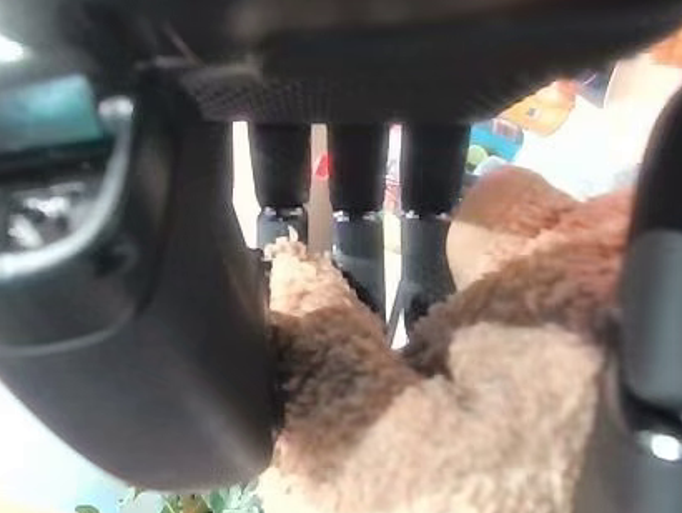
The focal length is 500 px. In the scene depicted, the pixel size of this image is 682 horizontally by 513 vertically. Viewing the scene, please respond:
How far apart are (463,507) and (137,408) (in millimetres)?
51

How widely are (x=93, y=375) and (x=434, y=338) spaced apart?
53 millimetres

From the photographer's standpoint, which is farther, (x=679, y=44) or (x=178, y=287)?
(x=679, y=44)

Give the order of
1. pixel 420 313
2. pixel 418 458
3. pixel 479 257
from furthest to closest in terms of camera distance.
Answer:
pixel 420 313 → pixel 479 257 → pixel 418 458

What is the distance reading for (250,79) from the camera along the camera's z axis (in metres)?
0.05

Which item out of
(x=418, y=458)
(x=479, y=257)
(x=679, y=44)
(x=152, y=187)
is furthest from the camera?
(x=679, y=44)

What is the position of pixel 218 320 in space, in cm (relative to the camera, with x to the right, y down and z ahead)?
(-1.8, 0.9, 7.2)

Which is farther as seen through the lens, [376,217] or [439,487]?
[376,217]

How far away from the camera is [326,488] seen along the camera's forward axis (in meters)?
0.08

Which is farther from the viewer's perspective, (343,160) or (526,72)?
(343,160)

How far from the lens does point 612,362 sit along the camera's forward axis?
7.3 cm

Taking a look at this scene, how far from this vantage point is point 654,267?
0.07 meters

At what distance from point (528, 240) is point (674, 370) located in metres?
0.04

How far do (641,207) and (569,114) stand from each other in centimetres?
53.7

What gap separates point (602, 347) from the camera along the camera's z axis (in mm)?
71

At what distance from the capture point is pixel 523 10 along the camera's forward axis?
53mm

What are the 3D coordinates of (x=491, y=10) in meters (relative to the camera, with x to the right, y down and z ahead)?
(0.016, -0.026, 0.052)

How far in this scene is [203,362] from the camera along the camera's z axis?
7.1 centimetres

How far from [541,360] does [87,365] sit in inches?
2.45

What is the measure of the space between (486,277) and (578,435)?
29mm

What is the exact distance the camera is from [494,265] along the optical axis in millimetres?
99

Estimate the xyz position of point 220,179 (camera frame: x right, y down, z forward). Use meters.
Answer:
(-0.017, -0.011, 0.068)

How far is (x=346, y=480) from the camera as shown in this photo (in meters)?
0.08
